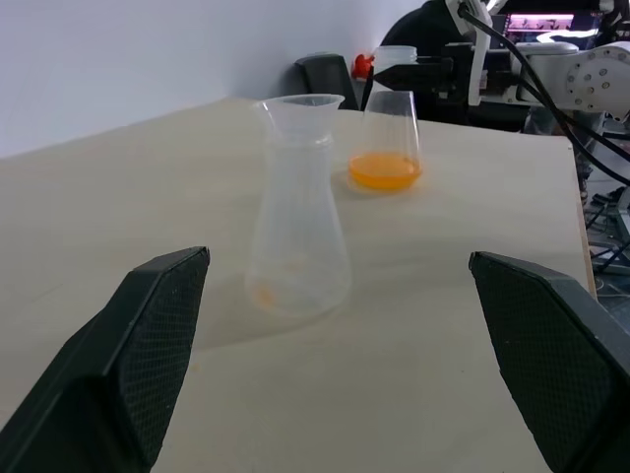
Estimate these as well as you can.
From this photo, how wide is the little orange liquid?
Approx. 1.7in
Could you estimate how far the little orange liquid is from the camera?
Approx. 17.5in
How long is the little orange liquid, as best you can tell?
Approx. 3.3in
